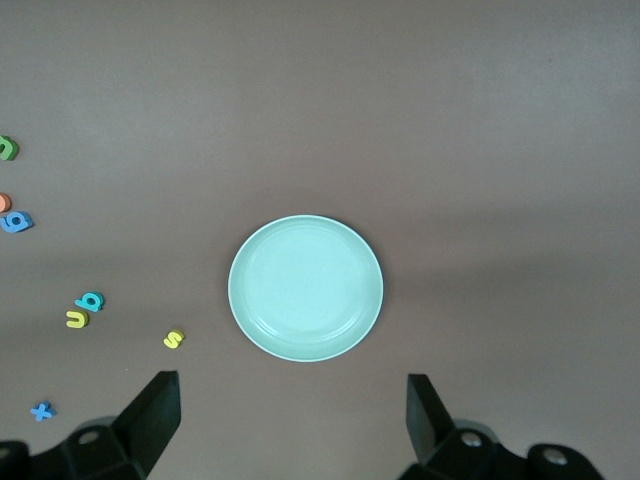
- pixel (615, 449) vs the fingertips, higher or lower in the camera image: lower
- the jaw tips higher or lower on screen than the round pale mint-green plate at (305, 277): lower
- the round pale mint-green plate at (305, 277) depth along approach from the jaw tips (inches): 13.7
